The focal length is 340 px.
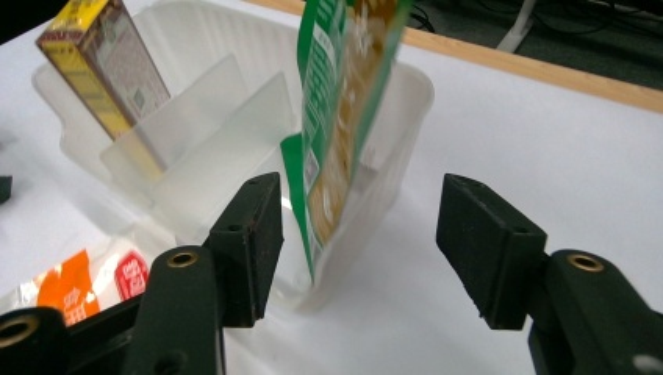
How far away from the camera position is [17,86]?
37.0cm

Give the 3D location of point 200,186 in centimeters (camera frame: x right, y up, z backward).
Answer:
(-8.8, 0.0, -23.1)

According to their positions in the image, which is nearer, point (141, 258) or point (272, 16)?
point (141, 258)

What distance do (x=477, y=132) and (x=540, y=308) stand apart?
0.793ft

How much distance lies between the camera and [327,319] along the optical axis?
0.21 m

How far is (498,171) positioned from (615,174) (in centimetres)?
8.4

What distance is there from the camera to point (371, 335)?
0.658 ft

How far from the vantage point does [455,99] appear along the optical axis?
0.31m

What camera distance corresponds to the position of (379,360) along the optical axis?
0.632 feet

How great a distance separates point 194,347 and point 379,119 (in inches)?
8.07

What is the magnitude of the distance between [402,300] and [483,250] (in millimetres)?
144

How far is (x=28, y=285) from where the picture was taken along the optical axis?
0.23m

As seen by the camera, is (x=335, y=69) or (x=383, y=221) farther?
(x=383, y=221)

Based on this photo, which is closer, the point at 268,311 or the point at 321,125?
the point at 321,125

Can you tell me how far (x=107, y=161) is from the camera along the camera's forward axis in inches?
8.51

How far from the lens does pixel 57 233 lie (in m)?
0.26

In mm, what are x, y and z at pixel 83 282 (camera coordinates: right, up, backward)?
(-164, -63, -223)
